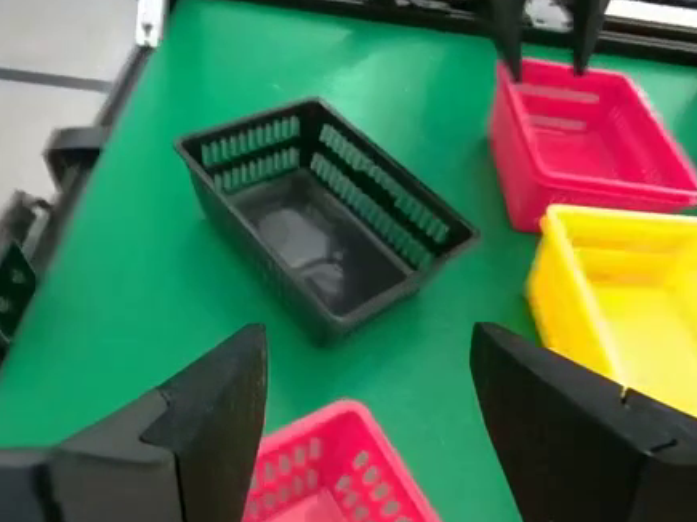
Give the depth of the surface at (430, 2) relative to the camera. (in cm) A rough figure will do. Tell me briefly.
From the lens, the surface at (430, 2) is about 56 centimetres away.
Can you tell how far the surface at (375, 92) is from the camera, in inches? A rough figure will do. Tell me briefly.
The camera is separated from the surface at (375, 92) by 18 inches.
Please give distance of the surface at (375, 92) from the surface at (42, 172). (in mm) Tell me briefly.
The distance separating the surface at (375, 92) and the surface at (42, 172) is roughly 1282 millimetres.
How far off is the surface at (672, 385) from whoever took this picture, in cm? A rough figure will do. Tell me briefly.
The estimated depth of the surface at (672, 385) from the camera is 30 centimetres.
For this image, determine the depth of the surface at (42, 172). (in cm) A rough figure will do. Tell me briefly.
The estimated depth of the surface at (42, 172) from the camera is 139 centimetres.
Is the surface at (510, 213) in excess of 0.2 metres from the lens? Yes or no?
yes
